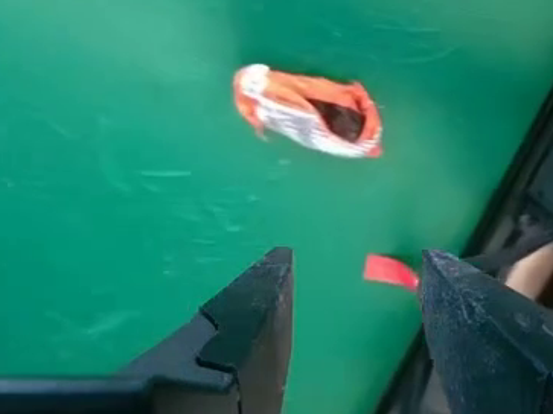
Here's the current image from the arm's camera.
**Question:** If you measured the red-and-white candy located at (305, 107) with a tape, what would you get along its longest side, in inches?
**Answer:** 2.6 inches.

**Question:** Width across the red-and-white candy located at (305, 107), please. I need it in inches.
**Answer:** 1.2 inches.

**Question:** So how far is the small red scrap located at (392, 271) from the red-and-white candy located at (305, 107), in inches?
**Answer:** 4.3 inches.

